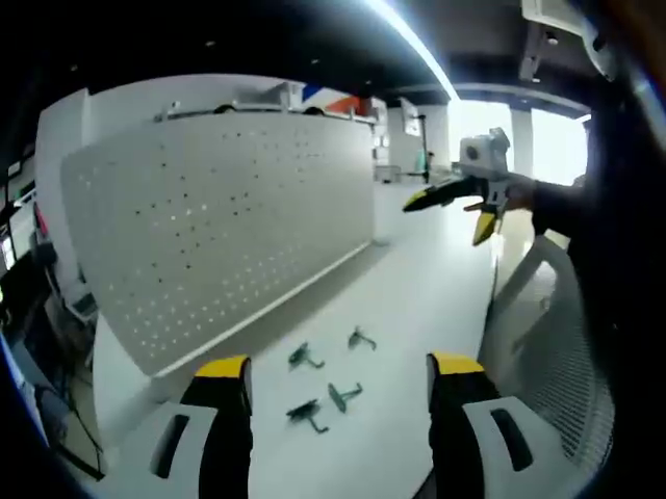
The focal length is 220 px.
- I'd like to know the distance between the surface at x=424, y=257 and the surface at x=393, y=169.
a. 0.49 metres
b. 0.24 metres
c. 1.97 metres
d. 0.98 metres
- c
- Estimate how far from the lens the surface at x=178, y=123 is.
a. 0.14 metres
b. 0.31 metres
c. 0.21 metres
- c
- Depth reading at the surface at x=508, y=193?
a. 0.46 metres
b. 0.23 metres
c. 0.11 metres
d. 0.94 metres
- b
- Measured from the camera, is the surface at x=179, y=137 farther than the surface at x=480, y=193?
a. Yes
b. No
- b
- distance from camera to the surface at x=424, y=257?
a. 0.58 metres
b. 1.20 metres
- a
